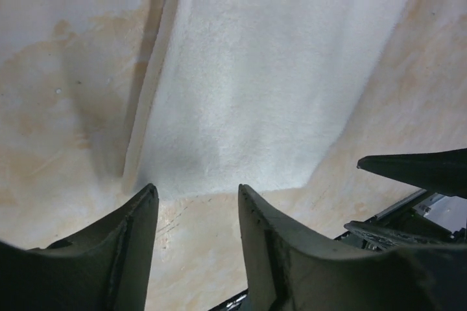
Q: Left of the end effector or right of it, where's the towel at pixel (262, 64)?
A: right
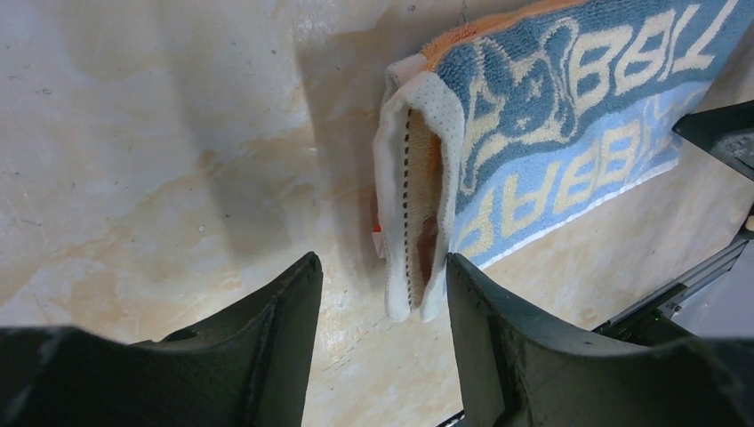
Q: Left of the end effector or right of it, where's the towel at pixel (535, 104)?
A: right
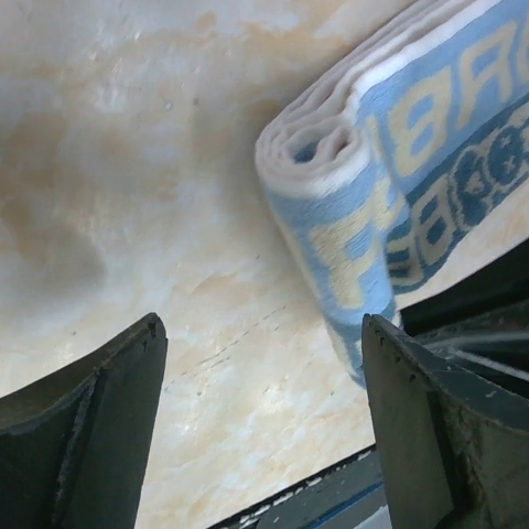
Q: Left of the end effector or right of it, where's the towel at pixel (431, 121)?
A: right
